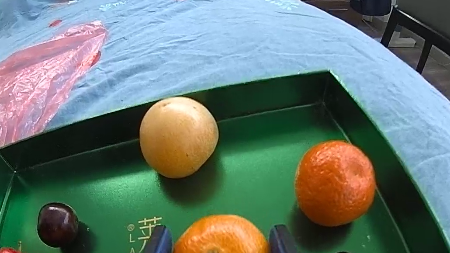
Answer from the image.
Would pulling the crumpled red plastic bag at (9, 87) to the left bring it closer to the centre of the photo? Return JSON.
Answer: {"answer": "no"}
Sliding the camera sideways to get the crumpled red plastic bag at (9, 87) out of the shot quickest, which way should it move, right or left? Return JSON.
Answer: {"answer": "right"}
